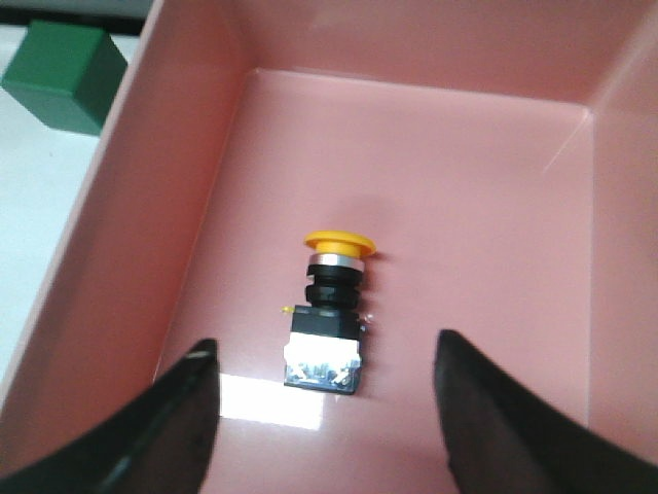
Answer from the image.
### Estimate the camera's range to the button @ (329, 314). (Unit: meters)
0.25 m

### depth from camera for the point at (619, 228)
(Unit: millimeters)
250 mm

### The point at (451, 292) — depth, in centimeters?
28 cm

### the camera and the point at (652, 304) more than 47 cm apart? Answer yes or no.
no

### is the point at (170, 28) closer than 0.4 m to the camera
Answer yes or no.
yes

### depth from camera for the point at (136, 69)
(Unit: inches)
9 in

